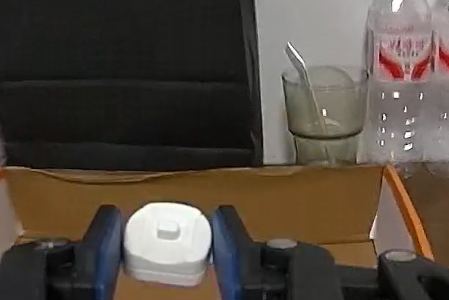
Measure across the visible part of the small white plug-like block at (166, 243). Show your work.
True span: about 1.9 cm
Edges: (162, 284), (171, 202)
Span in the image = sqrt((171 - 162)^2 + (284 - 202)^2) = 82 px
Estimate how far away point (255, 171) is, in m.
0.42
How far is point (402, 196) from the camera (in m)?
0.35
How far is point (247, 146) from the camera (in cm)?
47.6
